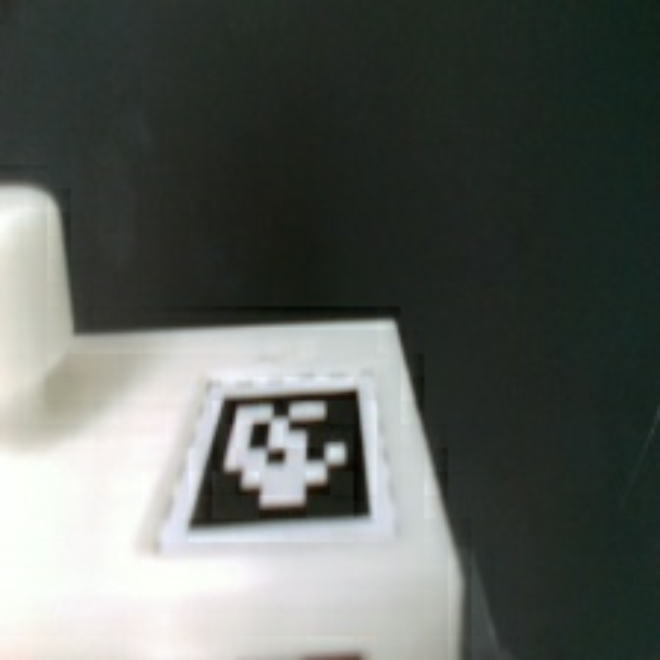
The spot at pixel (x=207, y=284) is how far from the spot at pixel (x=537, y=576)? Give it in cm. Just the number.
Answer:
13.3
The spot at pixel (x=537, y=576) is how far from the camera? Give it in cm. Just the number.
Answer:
17.3
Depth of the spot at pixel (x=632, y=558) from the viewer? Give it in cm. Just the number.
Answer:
17.4
